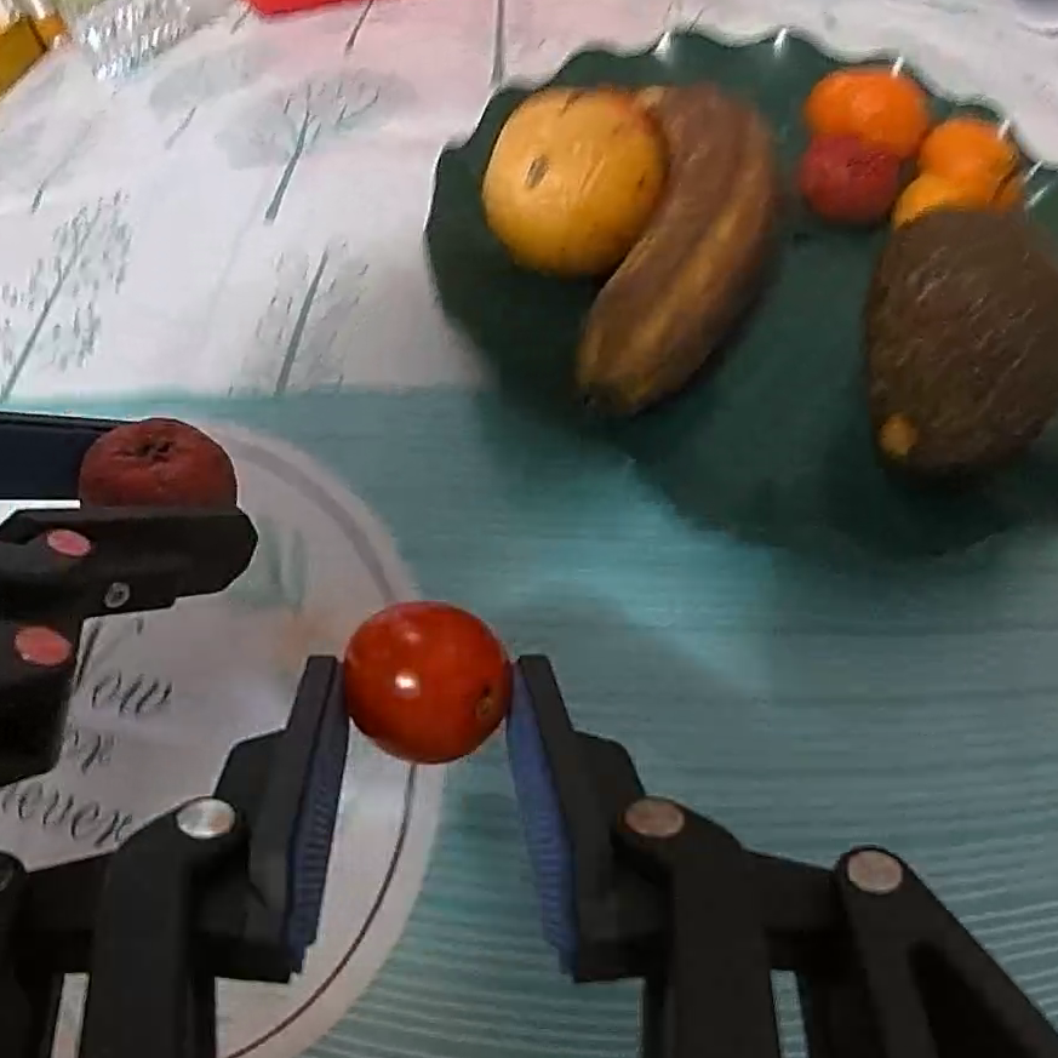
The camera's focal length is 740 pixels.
<question>Suppose a camera move to centre the dark green plate at 762,451 is too small. Which side of centre will the dark green plate at 762,451 still be on, right or left?</question>
<answer>right</answer>
<question>If this photo were rotated a quarter turn counterclockwise, would the brown banana end up above or below the dark avocado?</question>
<answer>below</answer>
<question>From which side of the photo should a sideways-moving cover start so that the brown banana stays visible longer than the red fruit at 425,680, left or right?</question>
<answer>left</answer>
<question>If the picture were rotated 270 degrees clockwise, would the dark avocado appear above or below the yellow fruit at 575,177?</question>
<answer>above</answer>
<question>Suppose a depth-based mist overlay is applied to the picture. Which of the dark avocado or the yellow fruit at 575,177 would be hidden more by the mist?</question>
<answer>the yellow fruit</answer>
